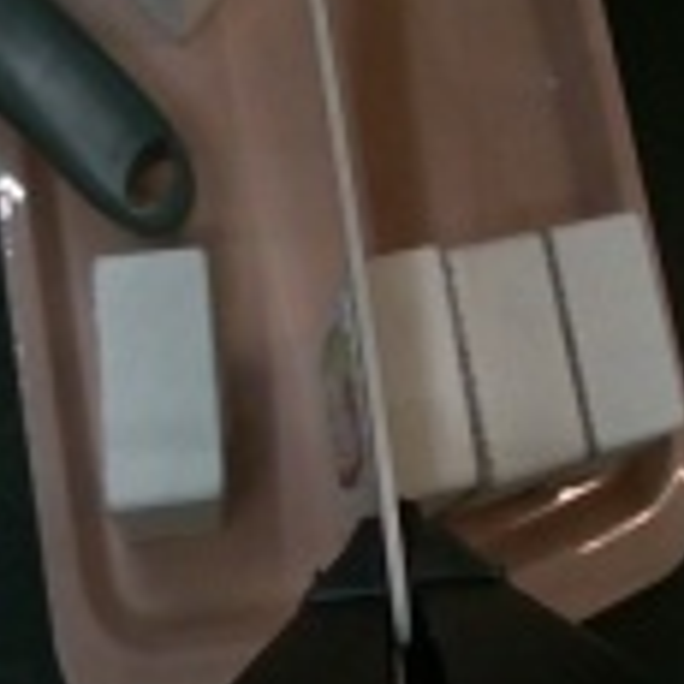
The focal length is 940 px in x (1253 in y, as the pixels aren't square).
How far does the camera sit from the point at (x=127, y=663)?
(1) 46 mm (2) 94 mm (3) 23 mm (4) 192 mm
(4)
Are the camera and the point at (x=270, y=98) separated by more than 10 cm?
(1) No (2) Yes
(2)
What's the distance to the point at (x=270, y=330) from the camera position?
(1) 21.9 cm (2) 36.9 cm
(1)
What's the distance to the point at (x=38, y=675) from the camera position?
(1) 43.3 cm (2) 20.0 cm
(2)
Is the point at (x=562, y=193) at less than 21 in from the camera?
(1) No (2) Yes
(2)
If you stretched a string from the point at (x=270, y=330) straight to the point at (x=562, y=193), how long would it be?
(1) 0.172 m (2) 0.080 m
(2)
